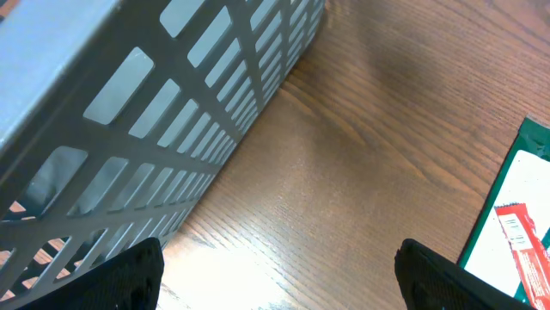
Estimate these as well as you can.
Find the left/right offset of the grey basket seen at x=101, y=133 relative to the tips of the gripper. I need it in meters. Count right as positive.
-0.066
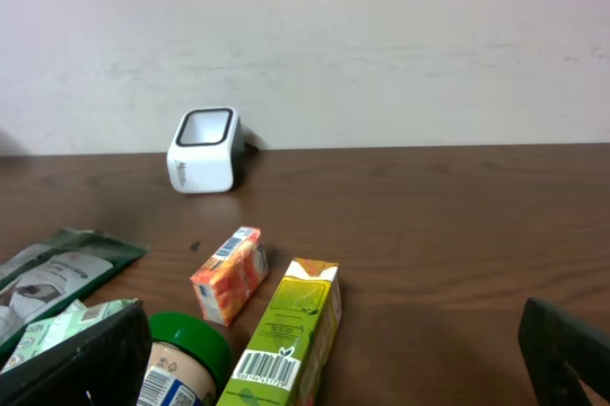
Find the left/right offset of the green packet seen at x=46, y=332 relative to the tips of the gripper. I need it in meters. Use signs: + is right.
-0.220
